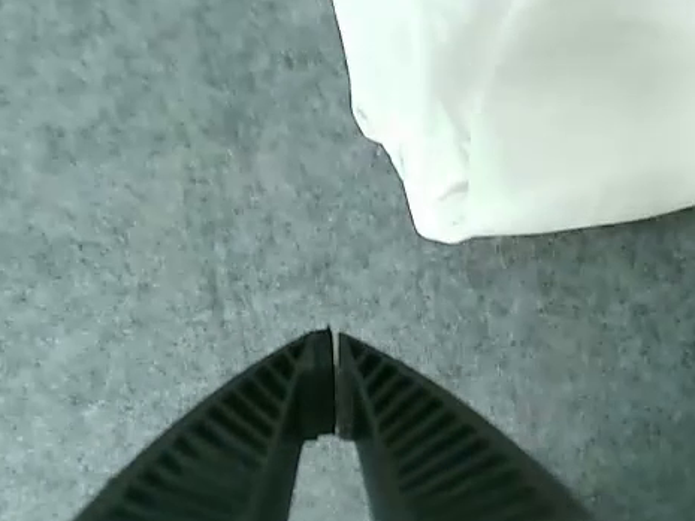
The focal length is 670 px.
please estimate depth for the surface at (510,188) ~228 millimetres
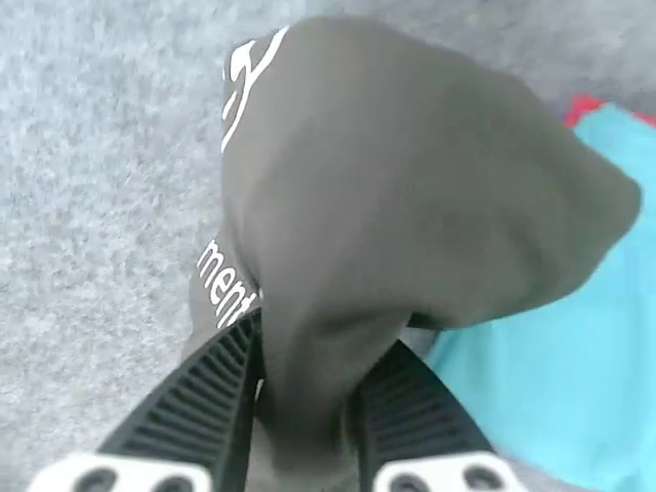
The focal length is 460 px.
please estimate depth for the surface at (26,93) ~255 millimetres
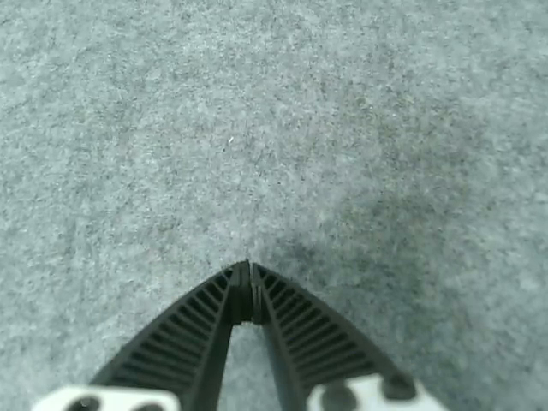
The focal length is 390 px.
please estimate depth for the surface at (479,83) ~182 millimetres
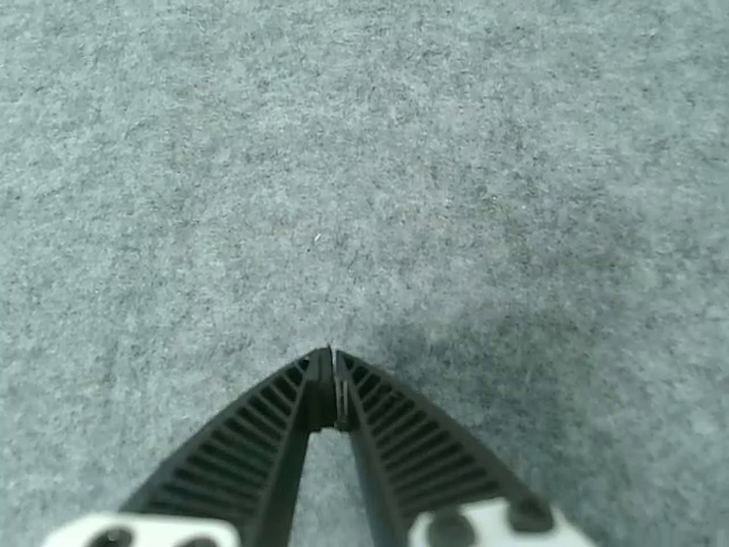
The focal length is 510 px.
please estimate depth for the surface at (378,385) ~114 millimetres
